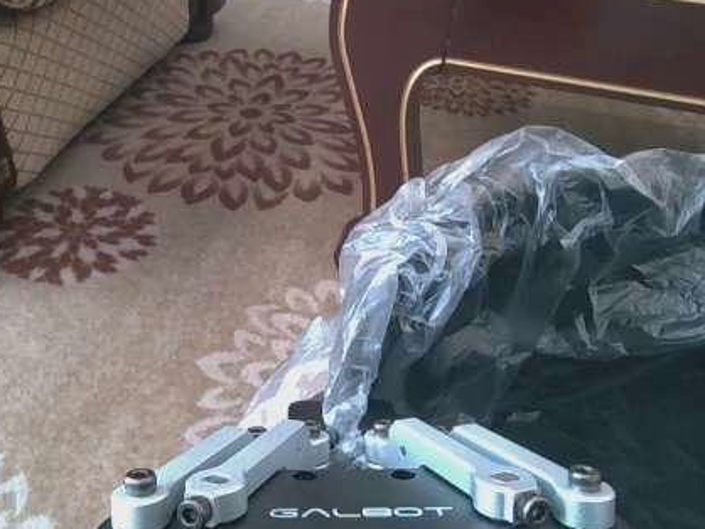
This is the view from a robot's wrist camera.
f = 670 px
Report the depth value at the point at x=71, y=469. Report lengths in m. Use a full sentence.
The depth of the point at x=71, y=469 is 0.619 m.
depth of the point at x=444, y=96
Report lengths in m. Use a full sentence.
The range from the camera to the point at x=444, y=96 is 1.299 m.
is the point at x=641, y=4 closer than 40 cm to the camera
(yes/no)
No
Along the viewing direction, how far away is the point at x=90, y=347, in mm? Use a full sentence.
Looking through the camera, the point at x=90, y=347 is about 735 mm away.
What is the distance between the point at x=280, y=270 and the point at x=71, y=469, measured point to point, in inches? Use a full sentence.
distance from the point at x=280, y=270 to the point at x=71, y=469 is roughly 14.1 in
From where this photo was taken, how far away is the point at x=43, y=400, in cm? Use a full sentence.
The point at x=43, y=400 appears at a camera distance of 67.4 cm.
